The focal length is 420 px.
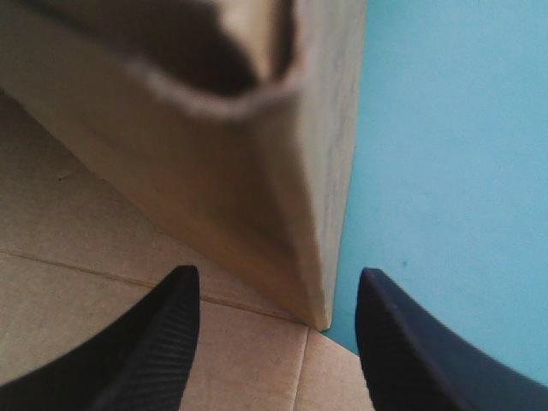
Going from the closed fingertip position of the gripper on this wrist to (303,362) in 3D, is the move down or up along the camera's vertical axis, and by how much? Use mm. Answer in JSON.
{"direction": "down", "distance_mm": 50}

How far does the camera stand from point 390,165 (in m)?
0.230

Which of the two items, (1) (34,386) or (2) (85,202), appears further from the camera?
(2) (85,202)

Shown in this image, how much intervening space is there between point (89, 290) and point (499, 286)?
205mm

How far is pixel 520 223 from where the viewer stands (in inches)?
8.29

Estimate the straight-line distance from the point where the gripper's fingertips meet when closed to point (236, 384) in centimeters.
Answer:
9.8

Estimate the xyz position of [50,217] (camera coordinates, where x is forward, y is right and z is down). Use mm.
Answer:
(245, -128, 19)

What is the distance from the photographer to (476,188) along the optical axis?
219 millimetres

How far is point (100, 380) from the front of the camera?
0.066m

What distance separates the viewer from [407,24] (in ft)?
0.857

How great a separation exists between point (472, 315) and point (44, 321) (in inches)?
8.40

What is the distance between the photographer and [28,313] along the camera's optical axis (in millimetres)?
226

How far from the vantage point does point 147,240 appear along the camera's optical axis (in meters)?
0.231

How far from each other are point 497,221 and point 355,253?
0.072 metres

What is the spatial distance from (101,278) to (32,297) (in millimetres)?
39

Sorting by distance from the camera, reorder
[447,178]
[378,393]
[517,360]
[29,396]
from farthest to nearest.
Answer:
[447,178] > [517,360] > [378,393] > [29,396]

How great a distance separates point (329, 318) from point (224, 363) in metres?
0.056

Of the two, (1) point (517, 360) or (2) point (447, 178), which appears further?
(2) point (447, 178)

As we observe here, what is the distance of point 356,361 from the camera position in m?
0.195

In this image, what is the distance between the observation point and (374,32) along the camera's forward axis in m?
0.262

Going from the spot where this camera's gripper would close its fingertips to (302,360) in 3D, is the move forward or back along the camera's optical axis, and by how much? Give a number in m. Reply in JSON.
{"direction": "forward", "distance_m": 0.076}

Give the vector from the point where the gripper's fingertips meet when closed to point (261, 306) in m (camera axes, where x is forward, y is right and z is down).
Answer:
(0.087, -0.007, 0.028)

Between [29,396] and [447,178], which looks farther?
[447,178]

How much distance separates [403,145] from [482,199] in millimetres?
48

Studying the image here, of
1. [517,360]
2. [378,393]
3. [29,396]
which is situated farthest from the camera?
[517,360]

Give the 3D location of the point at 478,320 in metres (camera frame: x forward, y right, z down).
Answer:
(0.197, 0.094, 0.062)

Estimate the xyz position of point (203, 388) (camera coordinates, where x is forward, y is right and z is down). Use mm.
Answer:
(199, -33, 95)
